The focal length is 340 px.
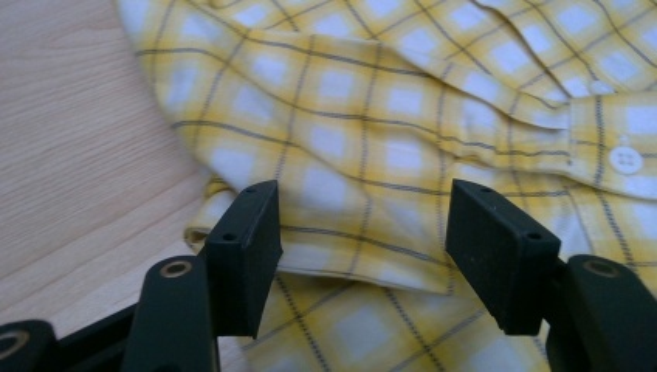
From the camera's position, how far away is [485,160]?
13.3 cm

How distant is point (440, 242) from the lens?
0.10 m

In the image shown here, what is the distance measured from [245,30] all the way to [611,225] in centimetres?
16.7

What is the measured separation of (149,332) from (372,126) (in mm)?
109

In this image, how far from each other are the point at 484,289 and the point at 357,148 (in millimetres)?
63

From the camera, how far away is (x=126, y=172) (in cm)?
13.6

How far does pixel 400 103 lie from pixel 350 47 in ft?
0.11

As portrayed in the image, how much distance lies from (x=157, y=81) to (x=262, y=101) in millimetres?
37

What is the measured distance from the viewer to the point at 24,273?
122 mm

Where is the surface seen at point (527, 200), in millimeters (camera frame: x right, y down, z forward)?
(75, 5, 127)

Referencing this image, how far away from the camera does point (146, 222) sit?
5.03 inches

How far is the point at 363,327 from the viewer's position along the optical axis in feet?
0.37

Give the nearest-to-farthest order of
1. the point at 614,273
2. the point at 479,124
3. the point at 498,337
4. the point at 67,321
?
1. the point at 614,273
2. the point at 498,337
3. the point at 67,321
4. the point at 479,124

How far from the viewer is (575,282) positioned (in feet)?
0.20

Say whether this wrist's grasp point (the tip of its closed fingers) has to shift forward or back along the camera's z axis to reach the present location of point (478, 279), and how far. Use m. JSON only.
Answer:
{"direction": "back", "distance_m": 0.031}

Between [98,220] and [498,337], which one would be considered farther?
[98,220]

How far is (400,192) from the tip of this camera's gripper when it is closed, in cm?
2.0

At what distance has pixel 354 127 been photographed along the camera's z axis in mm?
134

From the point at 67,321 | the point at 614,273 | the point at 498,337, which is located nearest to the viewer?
the point at 614,273

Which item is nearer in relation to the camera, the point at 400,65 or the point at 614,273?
the point at 614,273

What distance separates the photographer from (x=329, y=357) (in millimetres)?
108

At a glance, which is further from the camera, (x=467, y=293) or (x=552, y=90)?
(x=552, y=90)

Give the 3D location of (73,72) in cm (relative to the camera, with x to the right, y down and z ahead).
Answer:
(-11.9, -5.3, 15.6)

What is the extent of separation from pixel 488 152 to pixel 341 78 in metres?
0.07

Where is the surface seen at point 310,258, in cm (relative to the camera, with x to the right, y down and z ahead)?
(-0.5, 2.1, 9.8)

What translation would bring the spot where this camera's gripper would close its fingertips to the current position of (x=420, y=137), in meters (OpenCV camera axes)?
(0.027, -0.027, 0.021)

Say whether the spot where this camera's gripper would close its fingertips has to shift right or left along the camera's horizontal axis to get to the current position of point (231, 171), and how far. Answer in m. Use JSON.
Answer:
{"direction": "left", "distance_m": 0.040}
